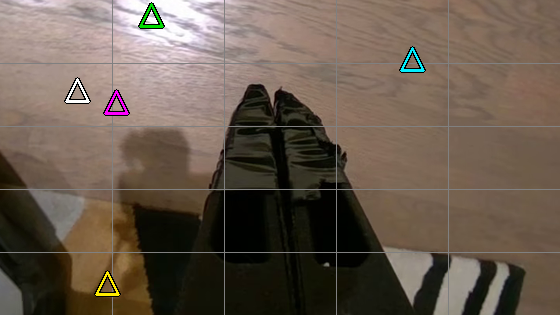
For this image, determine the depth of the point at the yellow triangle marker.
Approximately 67.2 cm.
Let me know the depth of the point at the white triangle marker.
Approximately 62.4 cm.
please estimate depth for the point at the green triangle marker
Approximately 62.5 cm.
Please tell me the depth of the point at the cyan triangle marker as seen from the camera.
Approximately 71.1 cm.
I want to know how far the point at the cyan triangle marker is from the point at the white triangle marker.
Approximately 45.3 cm.
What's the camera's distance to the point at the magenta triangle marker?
Approximately 63.7 cm.
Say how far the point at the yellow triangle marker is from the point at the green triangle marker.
Approximately 36.3 cm.
